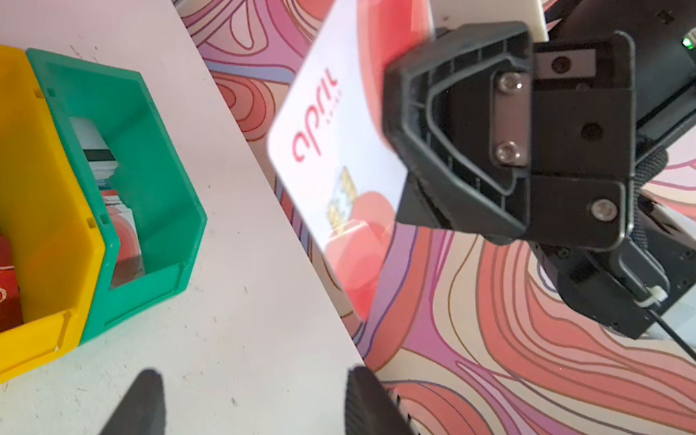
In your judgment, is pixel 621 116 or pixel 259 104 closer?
pixel 621 116

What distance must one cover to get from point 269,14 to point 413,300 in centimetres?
49.5

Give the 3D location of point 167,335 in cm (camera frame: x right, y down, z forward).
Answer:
(-15.8, 9.4, 40.5)

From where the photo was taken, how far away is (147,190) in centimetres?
38.7

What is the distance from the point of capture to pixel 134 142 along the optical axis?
386 millimetres

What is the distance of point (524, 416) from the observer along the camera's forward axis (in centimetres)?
79.3

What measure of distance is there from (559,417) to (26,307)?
72.7 cm

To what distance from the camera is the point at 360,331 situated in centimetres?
82.3

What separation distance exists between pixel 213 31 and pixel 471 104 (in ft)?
2.413

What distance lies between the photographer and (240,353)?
0.489 meters

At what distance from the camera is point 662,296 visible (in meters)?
0.269

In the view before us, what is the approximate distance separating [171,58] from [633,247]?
580 millimetres

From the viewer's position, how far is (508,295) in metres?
0.762

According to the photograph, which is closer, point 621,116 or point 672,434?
point 621,116

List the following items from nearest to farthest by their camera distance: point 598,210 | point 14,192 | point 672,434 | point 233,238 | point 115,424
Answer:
point 115,424 → point 598,210 → point 14,192 → point 233,238 → point 672,434

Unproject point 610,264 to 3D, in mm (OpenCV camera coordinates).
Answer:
(119, 17, 257)

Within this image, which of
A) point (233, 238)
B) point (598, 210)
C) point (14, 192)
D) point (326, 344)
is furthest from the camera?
point (326, 344)

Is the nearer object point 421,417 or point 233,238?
point 233,238

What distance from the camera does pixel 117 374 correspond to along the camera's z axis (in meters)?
0.341

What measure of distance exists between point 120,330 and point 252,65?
535mm

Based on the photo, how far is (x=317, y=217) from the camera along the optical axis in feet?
0.276

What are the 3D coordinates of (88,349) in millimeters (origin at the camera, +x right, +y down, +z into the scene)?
(-187, 88, 324)

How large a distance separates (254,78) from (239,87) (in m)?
0.032
